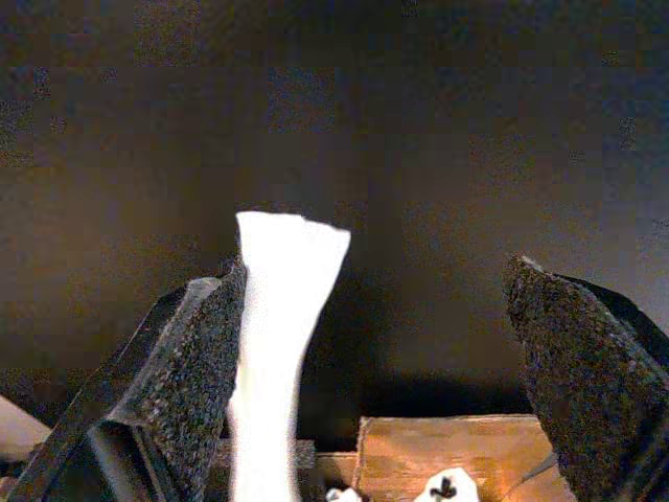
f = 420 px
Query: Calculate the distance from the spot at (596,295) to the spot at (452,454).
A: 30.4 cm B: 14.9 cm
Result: A
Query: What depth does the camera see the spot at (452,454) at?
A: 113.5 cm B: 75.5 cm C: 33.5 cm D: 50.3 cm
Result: C
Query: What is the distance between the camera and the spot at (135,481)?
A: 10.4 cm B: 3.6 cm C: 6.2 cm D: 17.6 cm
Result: C
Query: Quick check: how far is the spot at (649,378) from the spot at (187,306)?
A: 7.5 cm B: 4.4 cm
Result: A
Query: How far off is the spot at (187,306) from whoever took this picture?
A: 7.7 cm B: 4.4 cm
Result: A
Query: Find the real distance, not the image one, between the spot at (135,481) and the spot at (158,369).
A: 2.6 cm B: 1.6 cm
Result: B
